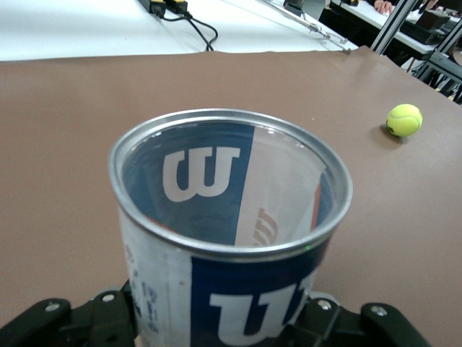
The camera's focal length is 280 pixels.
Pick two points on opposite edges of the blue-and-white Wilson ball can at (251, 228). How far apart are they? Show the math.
Real span ≈ 7.3 cm
Edges: (120, 228), (336, 228)
Span in the image = 336 - 120 = 216 px
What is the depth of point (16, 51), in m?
0.451
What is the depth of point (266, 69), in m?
0.651
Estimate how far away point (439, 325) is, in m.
0.313
